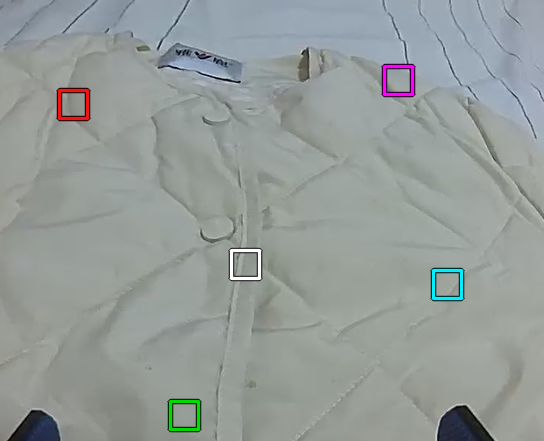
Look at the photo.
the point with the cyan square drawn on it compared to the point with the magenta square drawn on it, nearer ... the point with the cyan square drawn on it
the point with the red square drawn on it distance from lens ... 28 centimetres
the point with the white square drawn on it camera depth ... 22 centimetres
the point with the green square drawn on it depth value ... 15 centimetres
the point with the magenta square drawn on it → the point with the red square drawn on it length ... 26 centimetres
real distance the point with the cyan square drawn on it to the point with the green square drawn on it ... 15 centimetres
